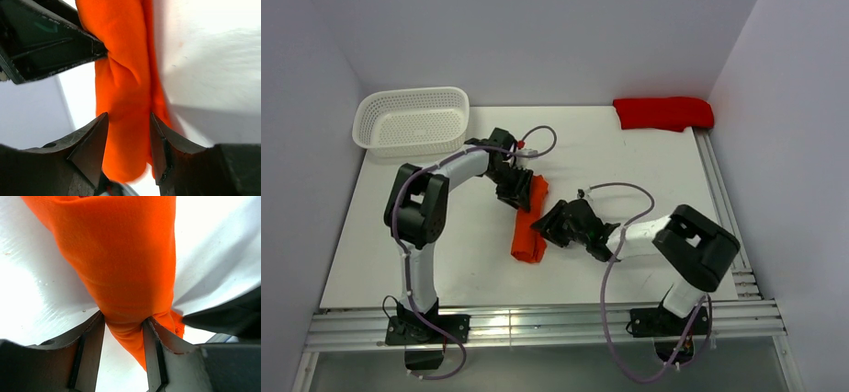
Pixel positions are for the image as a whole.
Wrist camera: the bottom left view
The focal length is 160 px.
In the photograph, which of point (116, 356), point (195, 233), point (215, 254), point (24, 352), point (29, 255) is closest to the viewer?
point (24, 352)

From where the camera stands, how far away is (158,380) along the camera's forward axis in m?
0.07

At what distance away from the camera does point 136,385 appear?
306 mm

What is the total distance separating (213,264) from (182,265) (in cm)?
5.8

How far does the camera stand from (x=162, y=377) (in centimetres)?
6.3

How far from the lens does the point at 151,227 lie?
0.293 ft

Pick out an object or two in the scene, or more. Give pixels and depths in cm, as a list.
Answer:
- orange t-shirt (123,257): 9.4 cm

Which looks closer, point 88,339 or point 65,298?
point 88,339

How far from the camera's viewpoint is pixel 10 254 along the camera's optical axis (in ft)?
0.34

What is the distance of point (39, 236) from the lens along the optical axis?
0.341ft

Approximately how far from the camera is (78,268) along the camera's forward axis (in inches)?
3.84

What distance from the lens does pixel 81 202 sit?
0.247ft

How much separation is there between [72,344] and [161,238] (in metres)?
0.07

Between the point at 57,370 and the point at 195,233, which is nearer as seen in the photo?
the point at 57,370

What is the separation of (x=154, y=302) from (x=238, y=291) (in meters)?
0.25

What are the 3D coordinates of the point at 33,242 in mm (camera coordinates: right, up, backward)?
(-64, 35, -104)

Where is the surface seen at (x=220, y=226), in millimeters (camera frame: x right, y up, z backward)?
(102, 78, -179)

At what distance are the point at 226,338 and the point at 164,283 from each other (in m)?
0.33
